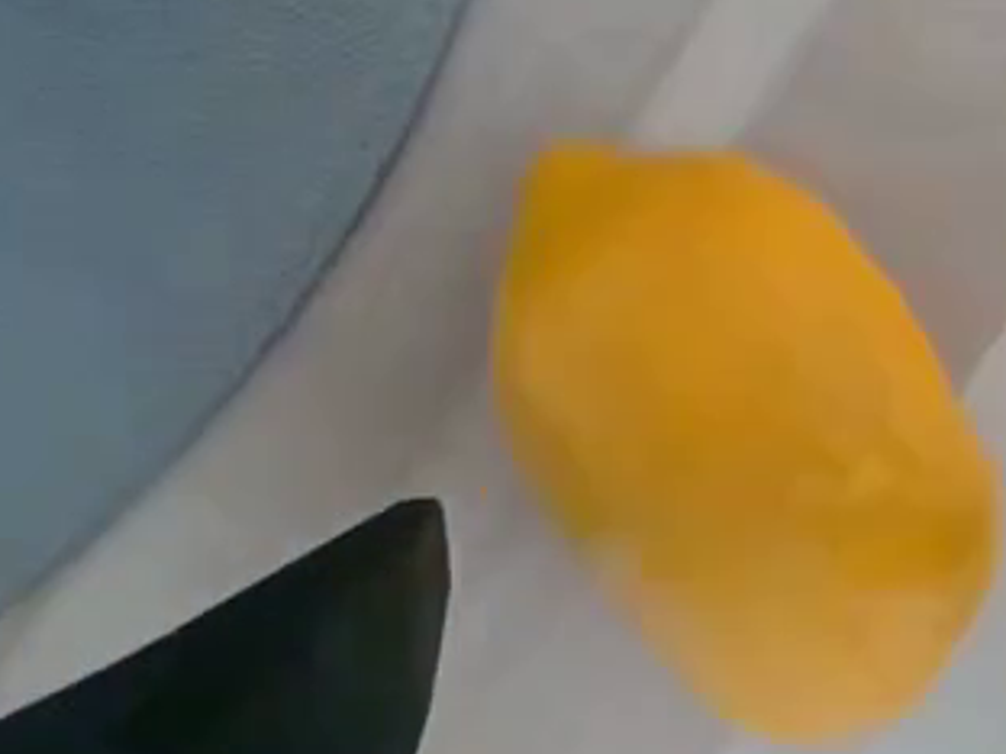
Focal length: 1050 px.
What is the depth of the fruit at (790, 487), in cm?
12.0
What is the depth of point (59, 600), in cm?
14.6
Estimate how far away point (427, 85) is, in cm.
14.1
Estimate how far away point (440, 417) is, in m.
0.148
